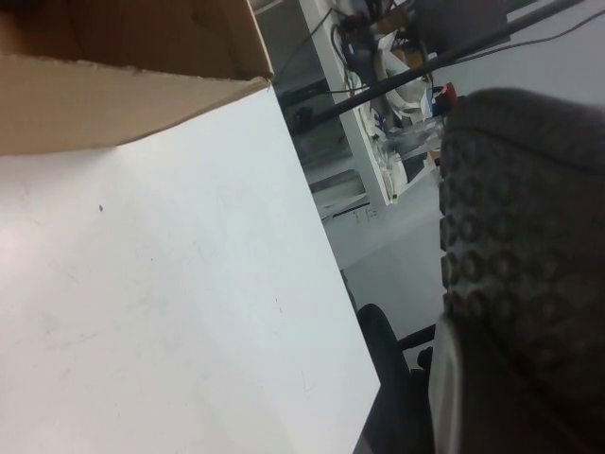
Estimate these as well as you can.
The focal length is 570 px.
pixel (214, 334) or pixel (369, 25) in front: pixel (214, 334)
camera proximity pixel (326, 166) vs pixel (220, 369): pixel (220, 369)
distance between pixel (141, 352) and pixel (220, 369) (cm): 9
pixel (440, 19) distance to camera (cm): 183
range delta pixel (141, 352) minus pixel (529, 421) (cm): 29
spatial distance pixel (369, 25) to pixel (214, 334) (cm): 118
